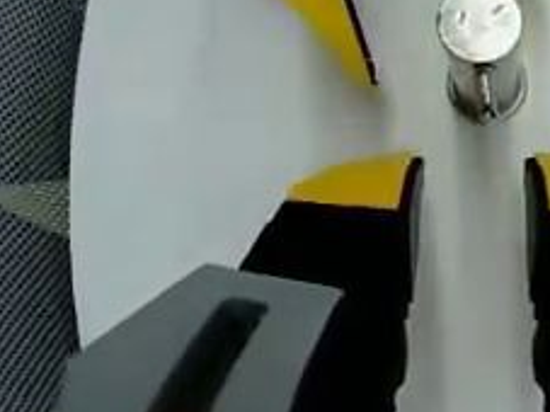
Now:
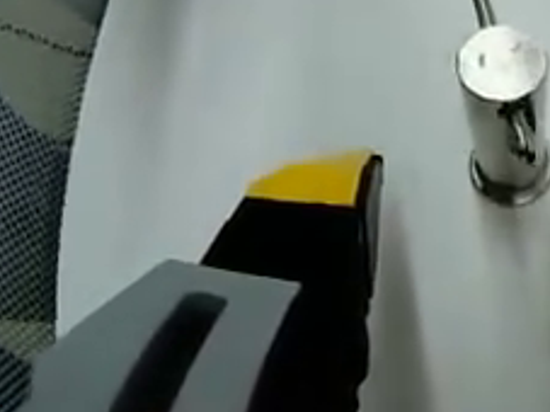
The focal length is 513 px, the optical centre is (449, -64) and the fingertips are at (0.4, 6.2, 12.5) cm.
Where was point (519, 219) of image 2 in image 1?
[487, 135]
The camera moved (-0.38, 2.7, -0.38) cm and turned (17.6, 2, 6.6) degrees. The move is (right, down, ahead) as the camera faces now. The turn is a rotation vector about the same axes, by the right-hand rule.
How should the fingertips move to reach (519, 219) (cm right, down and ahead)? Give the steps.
Same point in image 1: (487, 135)
Lens distortion: too large to triangulate
Depth ≈ 13.4 cm
Right of the camera ≈ 2.1 cm
Down from the camera ≈ 8.4 cm
Offset = (right, down, depth) - fingertips = (2.1, 8.4, 13.4) - (0.4, 6.2, 12.5) = (1.7, 2.2, 0.9) cm
Is that point where the fingertips would close? no
